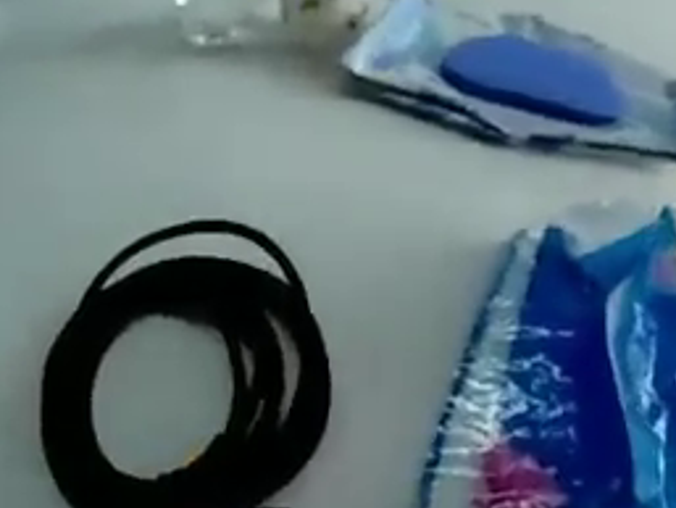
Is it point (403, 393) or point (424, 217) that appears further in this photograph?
point (424, 217)

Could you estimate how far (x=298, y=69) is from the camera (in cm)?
32.3

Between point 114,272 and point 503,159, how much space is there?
189mm

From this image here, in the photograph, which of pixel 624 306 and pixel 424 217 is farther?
pixel 424 217

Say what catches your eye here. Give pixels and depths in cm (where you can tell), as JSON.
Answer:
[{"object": "tissue pack", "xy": [601, 406], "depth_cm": 15.2}, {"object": "cable coil", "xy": [185, 388]}]

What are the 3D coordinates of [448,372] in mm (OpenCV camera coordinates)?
(38, 41, 189)

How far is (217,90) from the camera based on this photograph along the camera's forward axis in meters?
0.313

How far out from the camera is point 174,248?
0.233 m

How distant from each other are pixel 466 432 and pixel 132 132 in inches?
9.27

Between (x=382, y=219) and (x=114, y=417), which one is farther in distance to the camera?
(x=382, y=219)

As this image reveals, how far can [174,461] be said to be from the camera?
173 millimetres

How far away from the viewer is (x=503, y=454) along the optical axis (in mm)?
158

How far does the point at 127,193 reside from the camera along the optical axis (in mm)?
259

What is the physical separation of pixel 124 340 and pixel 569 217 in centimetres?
19.4

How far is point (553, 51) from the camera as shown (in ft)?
1.047

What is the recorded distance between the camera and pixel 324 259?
8.87 inches

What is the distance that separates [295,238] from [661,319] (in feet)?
0.491

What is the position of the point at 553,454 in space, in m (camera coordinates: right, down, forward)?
(0.063, 0.061, 0.152)
